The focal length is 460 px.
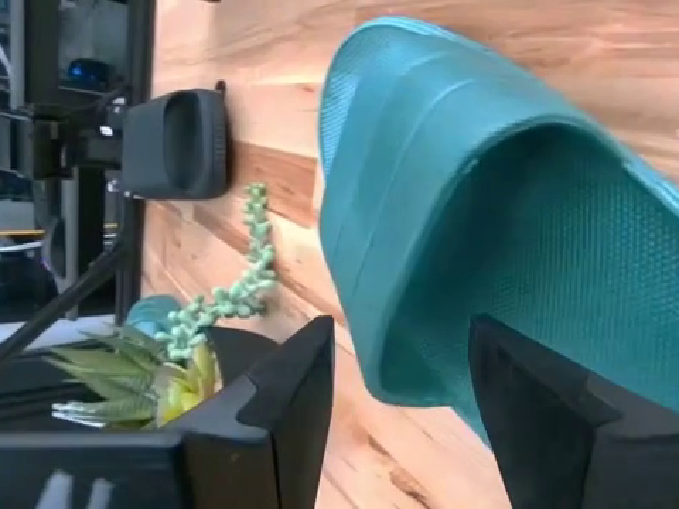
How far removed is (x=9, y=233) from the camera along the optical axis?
11.042 ft

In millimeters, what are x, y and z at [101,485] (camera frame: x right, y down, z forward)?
(-19, 18, 37)

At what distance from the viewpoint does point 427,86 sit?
125mm

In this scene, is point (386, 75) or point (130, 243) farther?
point (130, 243)

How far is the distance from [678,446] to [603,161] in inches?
3.70

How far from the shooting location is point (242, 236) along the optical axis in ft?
1.234

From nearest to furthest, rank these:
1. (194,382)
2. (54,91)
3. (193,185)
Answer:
(194,382) < (193,185) < (54,91)

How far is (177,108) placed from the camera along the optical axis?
0.402 m

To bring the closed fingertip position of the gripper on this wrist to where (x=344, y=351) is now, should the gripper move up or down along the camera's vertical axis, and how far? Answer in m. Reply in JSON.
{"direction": "down", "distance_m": 0.037}

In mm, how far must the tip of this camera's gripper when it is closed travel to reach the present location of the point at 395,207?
38

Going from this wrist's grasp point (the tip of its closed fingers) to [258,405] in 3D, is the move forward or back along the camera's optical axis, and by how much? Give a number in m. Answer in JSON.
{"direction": "back", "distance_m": 0.044}

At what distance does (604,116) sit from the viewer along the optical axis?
0.141m

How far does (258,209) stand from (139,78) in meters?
0.413

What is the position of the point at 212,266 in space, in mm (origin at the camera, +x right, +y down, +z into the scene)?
(-118, 11, 437)

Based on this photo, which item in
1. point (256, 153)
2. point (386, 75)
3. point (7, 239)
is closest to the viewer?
point (386, 75)

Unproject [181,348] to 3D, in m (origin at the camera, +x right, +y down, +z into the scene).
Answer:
(-0.099, 0.059, 0.292)

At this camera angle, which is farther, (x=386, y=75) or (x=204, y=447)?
(x=386, y=75)

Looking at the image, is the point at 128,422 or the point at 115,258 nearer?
the point at 128,422

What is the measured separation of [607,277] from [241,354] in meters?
0.208

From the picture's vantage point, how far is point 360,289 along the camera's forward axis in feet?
0.474

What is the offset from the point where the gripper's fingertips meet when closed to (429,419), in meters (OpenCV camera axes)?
(0.025, 0.057, 0.098)

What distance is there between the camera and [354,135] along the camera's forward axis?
15.6cm

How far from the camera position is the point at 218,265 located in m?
0.423

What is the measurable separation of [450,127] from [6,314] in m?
4.050

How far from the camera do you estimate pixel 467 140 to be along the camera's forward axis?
4.14 inches

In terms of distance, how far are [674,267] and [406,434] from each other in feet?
0.475
